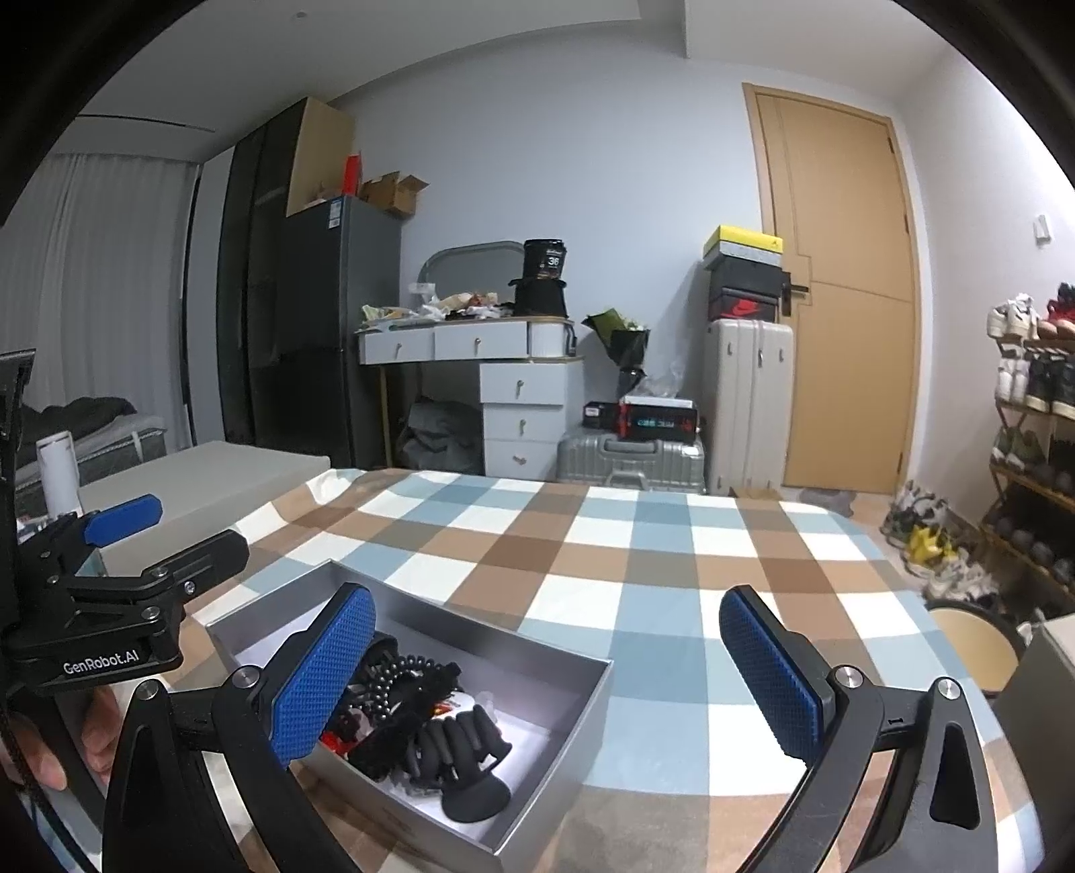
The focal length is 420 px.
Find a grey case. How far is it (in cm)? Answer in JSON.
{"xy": [588, 456], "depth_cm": 129.7}
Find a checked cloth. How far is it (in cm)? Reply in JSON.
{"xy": [625, 577], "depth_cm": 33.8}
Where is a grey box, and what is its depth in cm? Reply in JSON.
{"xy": [546, 686], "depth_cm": 17.5}
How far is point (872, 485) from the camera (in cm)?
166.2
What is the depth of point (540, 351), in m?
1.505
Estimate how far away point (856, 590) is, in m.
0.281
